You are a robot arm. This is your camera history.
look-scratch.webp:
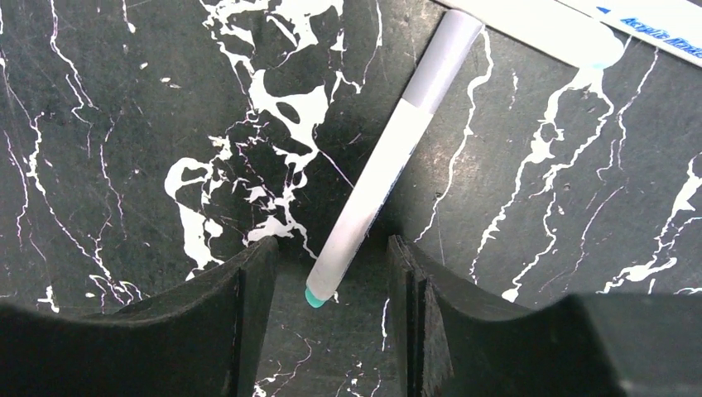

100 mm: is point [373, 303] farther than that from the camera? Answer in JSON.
{"result": true}
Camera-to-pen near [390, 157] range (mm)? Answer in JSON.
{"result_mm": 131}
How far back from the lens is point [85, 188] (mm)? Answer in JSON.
{"result_mm": 140}
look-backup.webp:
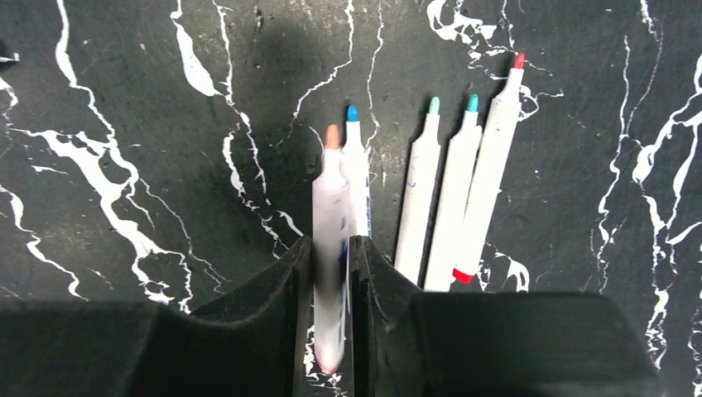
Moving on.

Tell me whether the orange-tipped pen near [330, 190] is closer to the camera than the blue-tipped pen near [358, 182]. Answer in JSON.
{"result": true}
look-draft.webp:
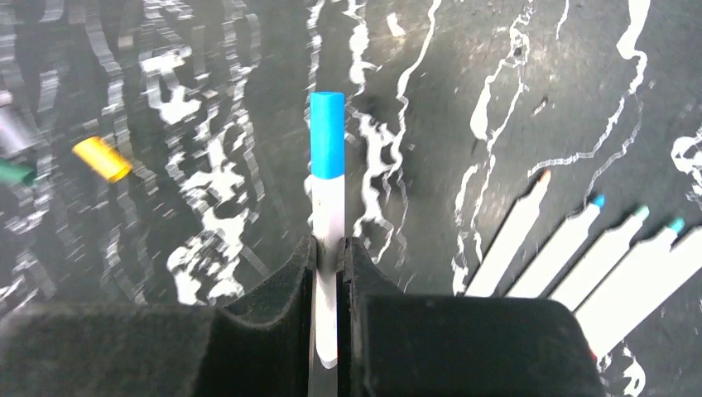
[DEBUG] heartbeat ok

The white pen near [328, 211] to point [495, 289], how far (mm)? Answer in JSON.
{"result_mm": 137}
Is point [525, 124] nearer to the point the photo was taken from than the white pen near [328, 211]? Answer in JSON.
{"result": false}
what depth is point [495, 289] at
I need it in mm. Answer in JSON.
{"result_mm": 220}
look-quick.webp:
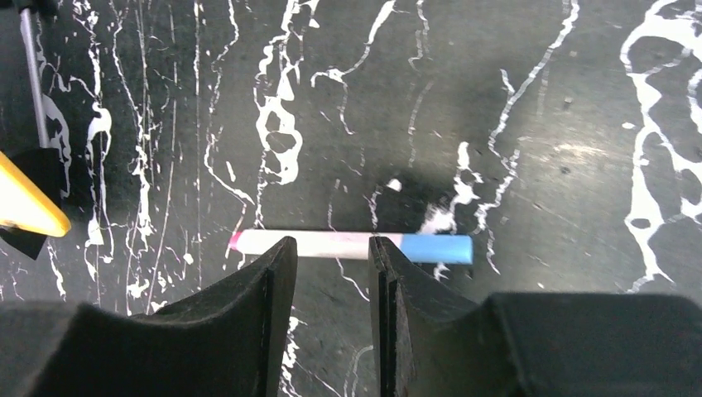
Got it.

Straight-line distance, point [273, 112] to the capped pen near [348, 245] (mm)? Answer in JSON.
{"result_mm": 76}
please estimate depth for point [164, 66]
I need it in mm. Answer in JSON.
{"result_mm": 196}
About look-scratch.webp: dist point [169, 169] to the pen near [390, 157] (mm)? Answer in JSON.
{"result_mm": 84}
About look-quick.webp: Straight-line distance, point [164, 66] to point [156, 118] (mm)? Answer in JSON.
{"result_mm": 29}
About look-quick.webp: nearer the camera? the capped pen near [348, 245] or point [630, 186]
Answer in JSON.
{"result": "point [630, 186]"}
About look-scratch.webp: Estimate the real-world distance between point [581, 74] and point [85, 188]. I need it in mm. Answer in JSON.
{"result_mm": 188}
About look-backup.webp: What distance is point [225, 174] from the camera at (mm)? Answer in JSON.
{"result_mm": 154}
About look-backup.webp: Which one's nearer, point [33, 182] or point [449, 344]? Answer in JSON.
{"result": "point [449, 344]"}
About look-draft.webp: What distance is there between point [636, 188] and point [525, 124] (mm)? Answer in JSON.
{"result_mm": 67}
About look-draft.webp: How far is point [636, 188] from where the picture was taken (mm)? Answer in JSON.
{"result_mm": 185}
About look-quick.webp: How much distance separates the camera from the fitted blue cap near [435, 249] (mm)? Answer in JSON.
{"result_mm": 159}
